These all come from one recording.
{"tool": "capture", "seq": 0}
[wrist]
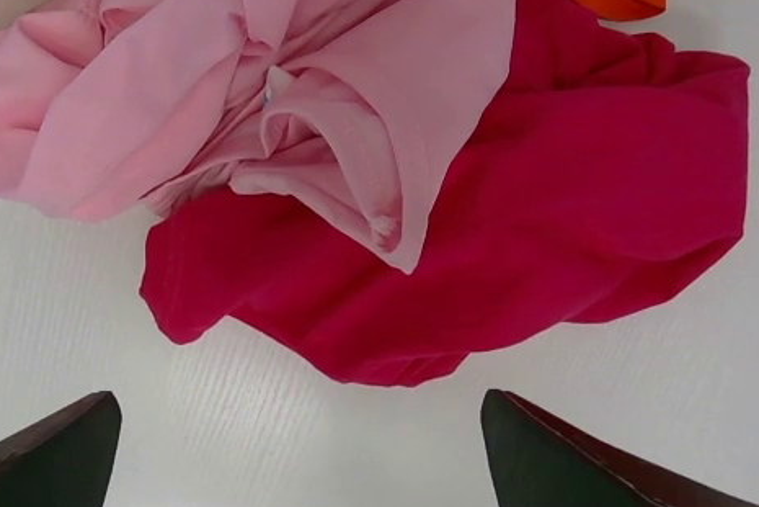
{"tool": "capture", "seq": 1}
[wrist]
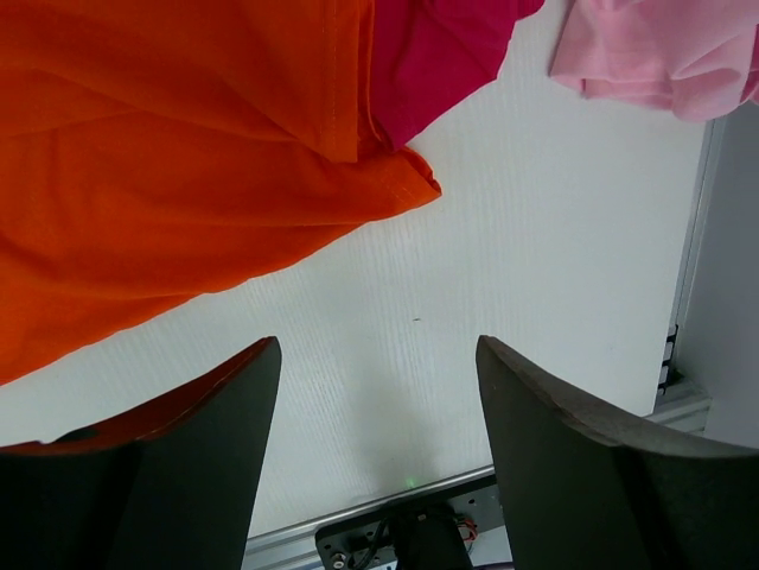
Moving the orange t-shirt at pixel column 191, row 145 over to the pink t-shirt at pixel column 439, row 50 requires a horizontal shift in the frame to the right.
